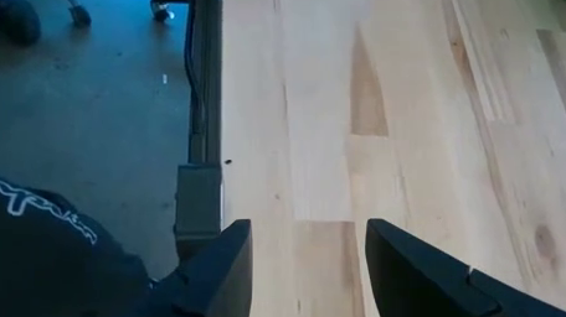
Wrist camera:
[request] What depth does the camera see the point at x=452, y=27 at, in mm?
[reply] 386 mm.
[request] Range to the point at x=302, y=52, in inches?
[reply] 13.3 in.
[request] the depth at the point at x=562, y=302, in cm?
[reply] 29.2 cm.
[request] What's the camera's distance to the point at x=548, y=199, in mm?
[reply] 327 mm.
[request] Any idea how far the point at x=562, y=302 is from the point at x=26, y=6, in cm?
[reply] 133.1 cm.
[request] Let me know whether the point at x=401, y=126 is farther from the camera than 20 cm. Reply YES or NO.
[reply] YES.
